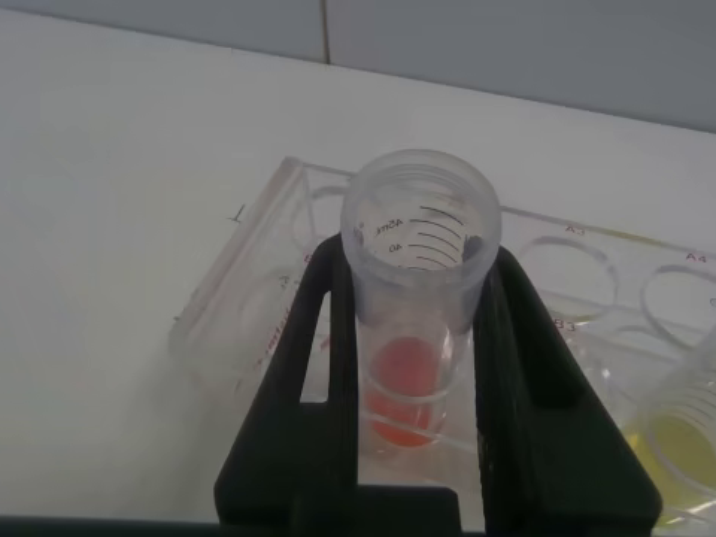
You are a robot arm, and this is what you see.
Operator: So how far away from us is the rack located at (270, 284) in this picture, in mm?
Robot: 238 millimeters
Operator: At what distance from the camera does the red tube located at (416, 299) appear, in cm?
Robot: 10.5 centimeters
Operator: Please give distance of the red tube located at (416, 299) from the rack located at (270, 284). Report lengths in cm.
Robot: 14.4 centimeters
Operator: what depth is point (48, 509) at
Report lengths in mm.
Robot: 177 millimeters
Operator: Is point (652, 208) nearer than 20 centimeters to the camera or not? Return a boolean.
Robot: false
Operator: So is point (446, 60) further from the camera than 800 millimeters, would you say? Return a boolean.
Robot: false
